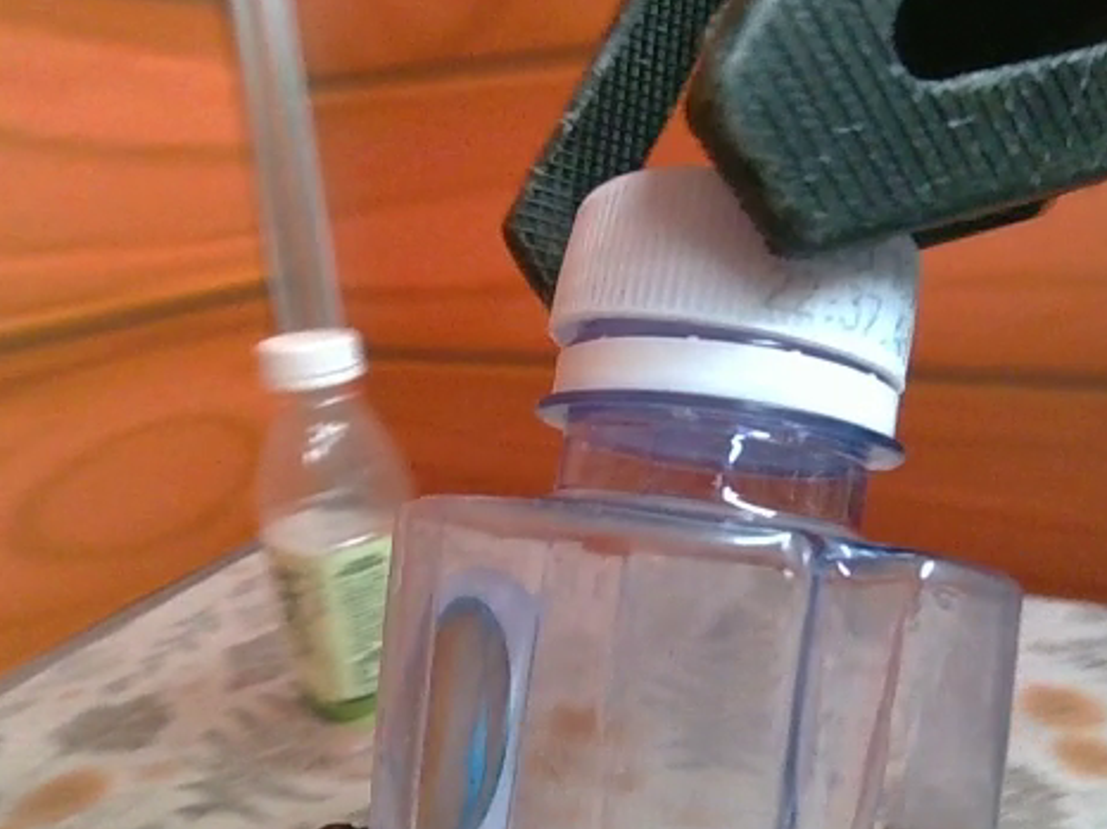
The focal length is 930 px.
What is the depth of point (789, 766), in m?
0.068
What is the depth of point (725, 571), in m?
0.068
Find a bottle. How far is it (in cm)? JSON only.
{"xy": [333, 485], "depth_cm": 39.3}
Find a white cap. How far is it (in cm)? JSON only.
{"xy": [666, 248], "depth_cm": 7.3}
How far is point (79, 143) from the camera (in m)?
0.578
